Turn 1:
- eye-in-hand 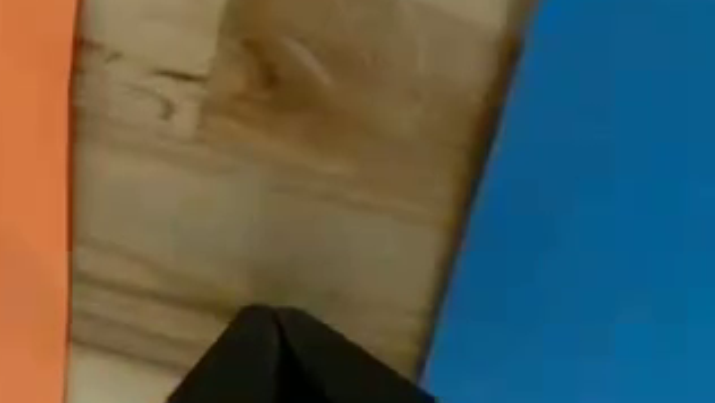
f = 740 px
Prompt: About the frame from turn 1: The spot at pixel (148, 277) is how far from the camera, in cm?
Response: around 10.4 centimeters

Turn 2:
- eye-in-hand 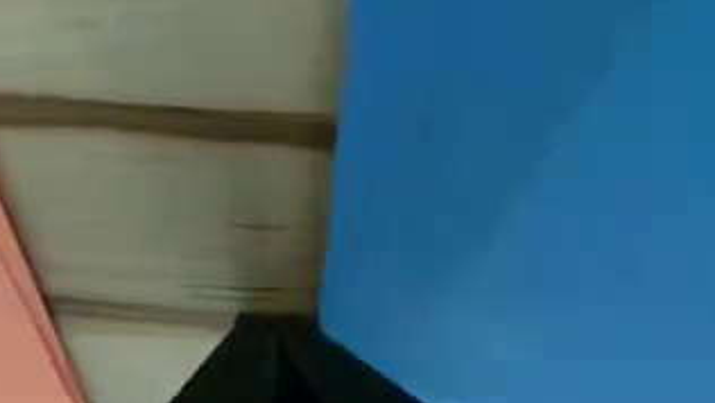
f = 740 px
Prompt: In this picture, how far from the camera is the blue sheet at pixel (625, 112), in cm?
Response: around 9.5 centimeters

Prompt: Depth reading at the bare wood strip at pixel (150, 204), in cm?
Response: around 9.7 centimeters

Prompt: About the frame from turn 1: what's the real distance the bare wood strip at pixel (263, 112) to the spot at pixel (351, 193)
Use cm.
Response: around 1.7 centimeters

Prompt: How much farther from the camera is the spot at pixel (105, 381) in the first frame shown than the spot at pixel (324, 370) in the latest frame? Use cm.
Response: 2.4 centimeters

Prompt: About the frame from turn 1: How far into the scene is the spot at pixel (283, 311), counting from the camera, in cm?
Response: around 10.3 centimeters

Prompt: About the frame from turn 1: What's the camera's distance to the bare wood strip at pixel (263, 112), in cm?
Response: around 10.1 centimeters

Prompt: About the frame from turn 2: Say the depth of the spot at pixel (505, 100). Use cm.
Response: around 9.3 centimeters

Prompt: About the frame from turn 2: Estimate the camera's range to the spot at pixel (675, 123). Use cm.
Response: around 9.6 centimeters

